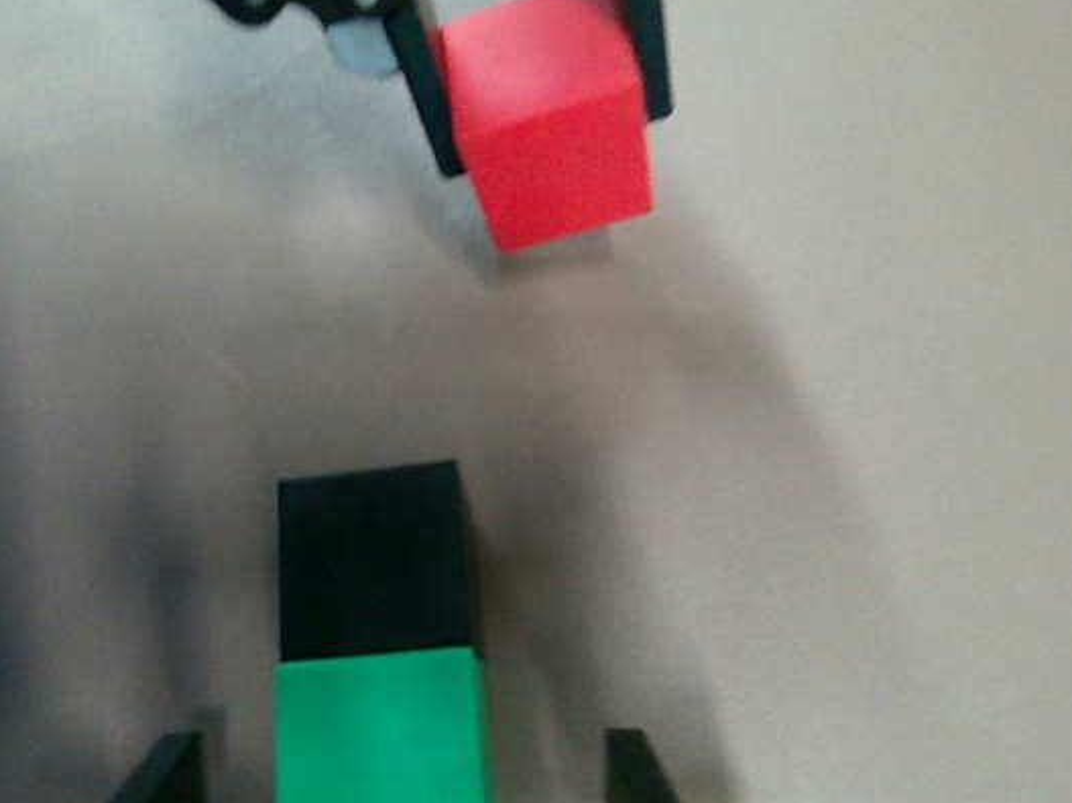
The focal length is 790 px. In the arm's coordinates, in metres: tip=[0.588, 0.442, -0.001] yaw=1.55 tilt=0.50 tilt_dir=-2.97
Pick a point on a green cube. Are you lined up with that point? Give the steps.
Green cube: at (381, 736)
Going straight down, the gripper lands at: (404, 753)
Offset right in the picture ≈ 0.001 m
Offset up in the picture ≈ 0.002 m
Picture right, in the arm's axes = (cos(yaw), sin(yaw)) = (cos(1.55), sin(1.55)) = (0.021, 1.000)
Picture up, in the arm's axes = (-sin(yaw), cos(yaw)) = (-1.000, 0.021)
Move = offset right × picture right + offset up × picture up = 0.001 × (0.021, 1.000) + 0.002 × (-1.000, 0.021) = (-0.002, 0.001) m
New position = tip + move = (0.588, 0.442) + (-0.002, 0.001) = (0.586, 0.443) m
Length of the move = √((-0.002)² + 0.001²) = 0.002 m
Lined up (within 0.02 m)? 0.002 < 0.02, so yes
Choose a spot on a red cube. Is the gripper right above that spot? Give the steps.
Red cube: at (544, 76)
Going straight down, the gripper lands at: (404, 753)
Offset right in the picture ≈ 0.035 m
Offset up in the picture ≈ 0.127 m
Picture right, in the arm's axes = (cos(yaw), sin(yaw)) = (cos(1.55), sin(1.55)) = (0.021, 1.000)
Picture up, in the arm's axes = (-sin(yaw), cos(yaw)) = (-1.000, 0.021)
Move = offset right × picture right + offset up × picture up = 0.035 × (0.021, 1.000) + 0.127 × (-1.000, 0.021) = (-0.126, 0.038) m
New position = tip + move = (0.588, 0.442) + (-0.126, 0.038) = (0.462, 0.480) m
Length of the move = √((-0.126)² + 0.038²) = 0.132 m
Lined up (within 0.02 m)? 0.132 ≥ 0.02, so no
